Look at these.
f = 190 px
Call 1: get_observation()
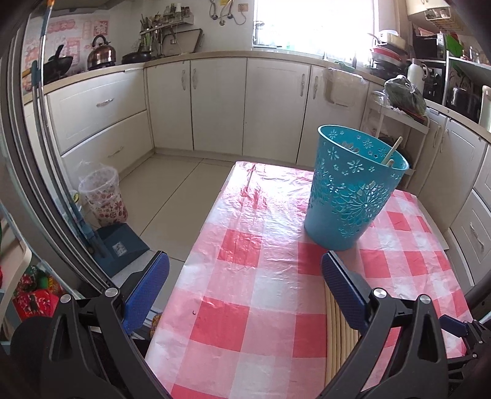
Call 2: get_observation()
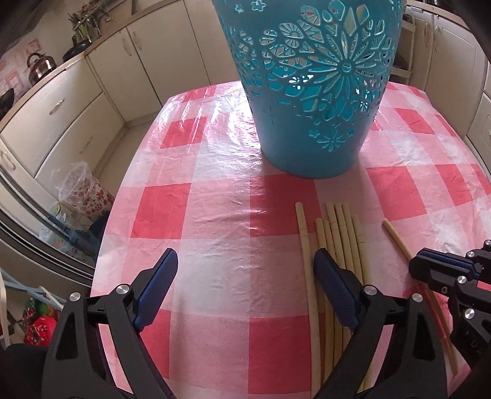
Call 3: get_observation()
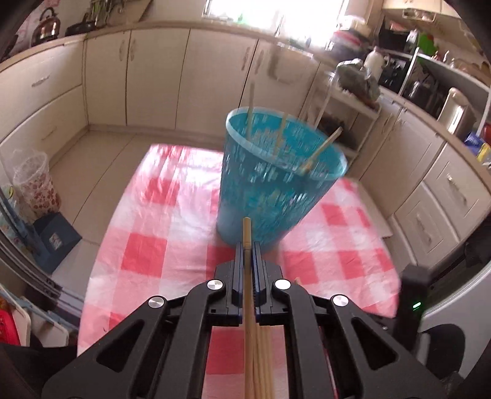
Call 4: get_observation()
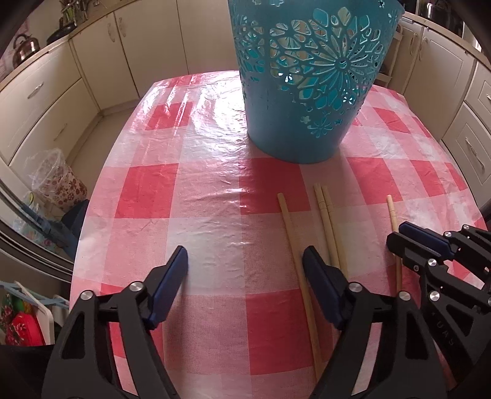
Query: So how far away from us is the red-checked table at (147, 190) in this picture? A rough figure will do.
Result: It's roughly 0.15 metres from the lens.
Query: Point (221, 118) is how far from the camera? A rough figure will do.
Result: 0.20 metres or so.
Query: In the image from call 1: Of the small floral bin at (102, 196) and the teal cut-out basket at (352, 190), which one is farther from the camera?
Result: the small floral bin
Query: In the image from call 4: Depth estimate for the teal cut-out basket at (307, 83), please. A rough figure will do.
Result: Somewhere near 0.09 metres.
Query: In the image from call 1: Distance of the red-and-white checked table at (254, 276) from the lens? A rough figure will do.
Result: Depth: 0.23 metres.
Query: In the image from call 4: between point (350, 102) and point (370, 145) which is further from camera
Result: It would be point (370, 145).
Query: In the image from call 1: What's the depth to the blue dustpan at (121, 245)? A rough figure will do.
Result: Somewhere near 0.71 metres.
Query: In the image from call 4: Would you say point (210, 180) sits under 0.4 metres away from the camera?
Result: Yes
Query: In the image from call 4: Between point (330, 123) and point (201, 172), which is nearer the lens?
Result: Point (330, 123), it seems.
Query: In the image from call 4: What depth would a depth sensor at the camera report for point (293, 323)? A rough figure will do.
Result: Maybe 0.10 metres.
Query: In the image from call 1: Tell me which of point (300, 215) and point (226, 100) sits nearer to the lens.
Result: Point (300, 215) is closer.
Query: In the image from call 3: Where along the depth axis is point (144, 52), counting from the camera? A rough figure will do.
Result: The depth is 0.71 metres.
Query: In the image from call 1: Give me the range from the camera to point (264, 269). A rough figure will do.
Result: Close to 0.23 metres.
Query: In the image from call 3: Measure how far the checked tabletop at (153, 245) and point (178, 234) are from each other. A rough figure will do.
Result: It's about 0.04 metres.
